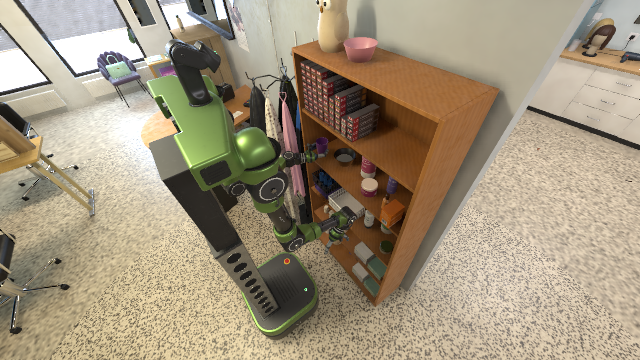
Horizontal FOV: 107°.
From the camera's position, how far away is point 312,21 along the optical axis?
1347 mm

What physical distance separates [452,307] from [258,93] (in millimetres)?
2069

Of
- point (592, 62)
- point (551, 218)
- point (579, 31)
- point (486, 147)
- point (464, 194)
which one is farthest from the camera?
point (579, 31)

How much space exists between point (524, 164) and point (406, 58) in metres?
2.812

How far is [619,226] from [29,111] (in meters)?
7.954

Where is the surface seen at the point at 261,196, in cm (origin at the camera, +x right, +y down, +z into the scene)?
(-16.6, 4.7, 68.1)

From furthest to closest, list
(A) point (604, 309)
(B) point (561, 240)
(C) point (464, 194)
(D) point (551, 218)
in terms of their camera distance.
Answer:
(D) point (551, 218) → (B) point (561, 240) → (A) point (604, 309) → (C) point (464, 194)

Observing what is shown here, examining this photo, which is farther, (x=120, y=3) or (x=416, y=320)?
(x=120, y=3)

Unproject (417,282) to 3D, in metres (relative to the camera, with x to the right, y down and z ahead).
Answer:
(0.800, 0.841, 1.967)

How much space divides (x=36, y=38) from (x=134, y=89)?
1.304 m

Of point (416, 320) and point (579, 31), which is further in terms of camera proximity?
point (579, 31)

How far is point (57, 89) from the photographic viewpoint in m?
4.074

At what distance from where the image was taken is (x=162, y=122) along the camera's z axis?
190.9cm

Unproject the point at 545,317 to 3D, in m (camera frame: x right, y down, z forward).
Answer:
(1.648, 1.005, 1.752)

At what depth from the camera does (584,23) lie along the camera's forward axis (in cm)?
297.8

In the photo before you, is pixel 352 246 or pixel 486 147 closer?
pixel 486 147

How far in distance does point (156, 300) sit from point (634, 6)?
5883mm

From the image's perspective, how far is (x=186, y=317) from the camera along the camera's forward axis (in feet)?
6.147

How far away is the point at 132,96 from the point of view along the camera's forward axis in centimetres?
459.7

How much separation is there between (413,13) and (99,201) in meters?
3.554

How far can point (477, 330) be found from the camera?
1.718 meters

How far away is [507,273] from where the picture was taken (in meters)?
1.980

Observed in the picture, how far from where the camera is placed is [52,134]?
3.807m
